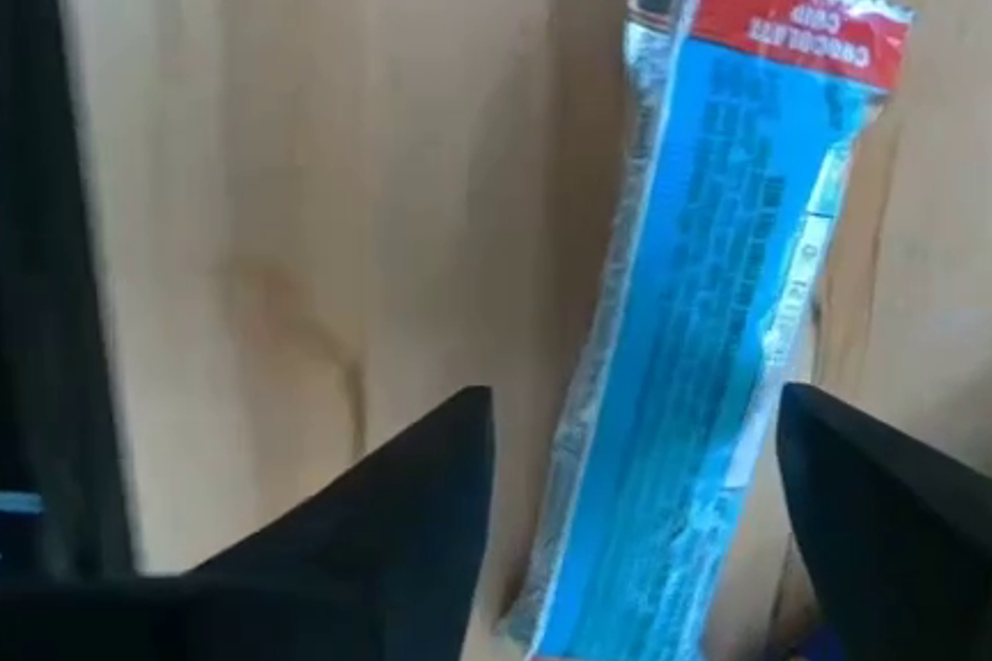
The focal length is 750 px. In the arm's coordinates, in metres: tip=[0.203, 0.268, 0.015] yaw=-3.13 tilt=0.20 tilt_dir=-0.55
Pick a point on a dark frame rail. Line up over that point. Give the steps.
Dark frame rail: at (44, 239)
Going straight down, the gripper lands at: (644, 396)
Error right in the picture: about -0.118 m
Error up in the picture: about 0.017 m
Picture right, in the arm's axes = (cos(yaw), sin(yaw)) = (cos(-3.13), sin(-3.13)) = (-1.000, -0.012)
Picture up, in the arm's axes = (-sin(yaw), cos(yaw)) = (0.012, -1.000)
Move = error right * picture right + error up * picture up = -0.118 * (-1.000, -0.012) + 0.017 * (0.012, -1.000) = (0.118, -0.016) m
Goal = tip + move = (0.203, 0.268) + (0.118, -0.016) = (0.321, 0.252) m
Length of the move = sqrt(0.118^2 + (-0.016)^2) = 0.119 m
Lined up before the move (within 0.02 m)? 0.119 >= 0.02, so no
